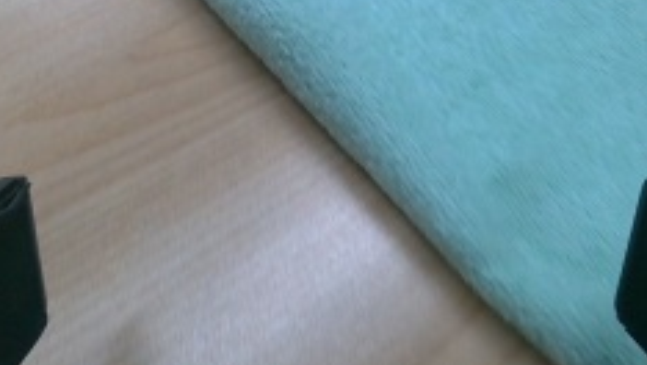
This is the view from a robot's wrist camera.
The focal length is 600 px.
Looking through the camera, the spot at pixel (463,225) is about 5 in away.
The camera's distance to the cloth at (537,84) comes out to 6 in.
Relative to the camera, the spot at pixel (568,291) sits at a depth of 5 in.
